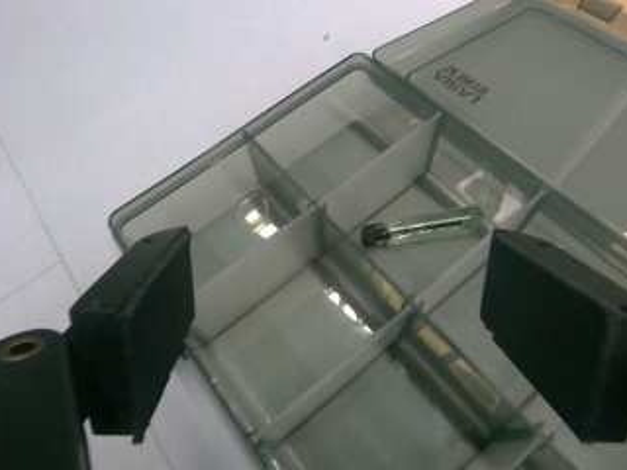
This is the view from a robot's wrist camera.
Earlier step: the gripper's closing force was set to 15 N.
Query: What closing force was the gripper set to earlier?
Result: 15 N
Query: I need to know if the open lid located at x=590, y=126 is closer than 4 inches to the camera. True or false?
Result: False.
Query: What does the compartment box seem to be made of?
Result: Translucent plastic
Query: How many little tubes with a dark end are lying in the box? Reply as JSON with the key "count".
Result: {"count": 1}
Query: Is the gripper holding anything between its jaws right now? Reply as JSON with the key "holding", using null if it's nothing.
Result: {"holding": null}
